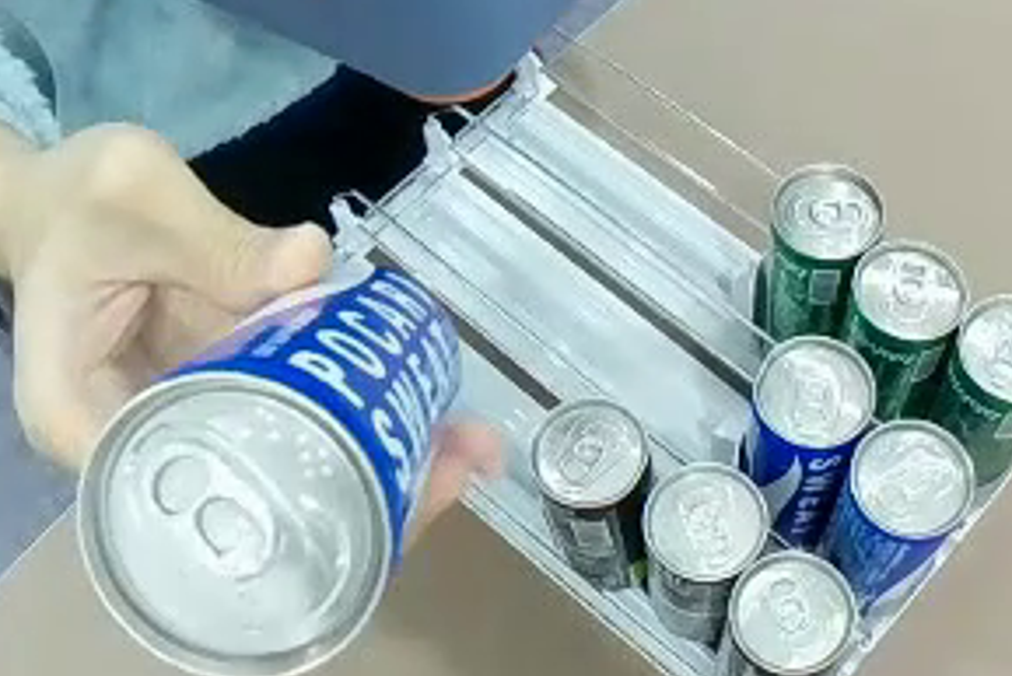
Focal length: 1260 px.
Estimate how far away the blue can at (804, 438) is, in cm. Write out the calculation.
Actual span ≈ 4.2 cm
Endpoints: (754, 418), (848, 457)
Span in pixels = √((848 - 754)² + (457 - 418)²) = 102 px
Depth = focal length · actual span / span in pixels = 1260 · 4.2 / 102 = 51.9 cm
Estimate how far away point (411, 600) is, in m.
0.64
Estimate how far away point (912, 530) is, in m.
0.50
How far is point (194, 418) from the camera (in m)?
0.24
